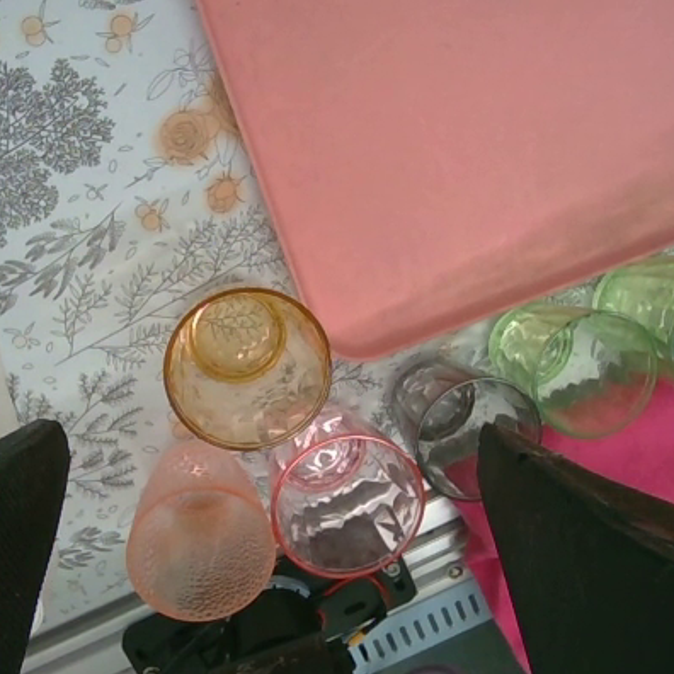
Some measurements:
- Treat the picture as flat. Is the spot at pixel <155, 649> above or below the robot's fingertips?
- below
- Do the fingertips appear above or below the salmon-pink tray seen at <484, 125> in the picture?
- below
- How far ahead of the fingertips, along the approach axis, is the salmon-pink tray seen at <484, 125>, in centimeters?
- around 28.2 centimeters
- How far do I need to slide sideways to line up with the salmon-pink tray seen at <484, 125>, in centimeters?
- 12.8 centimeters to the right
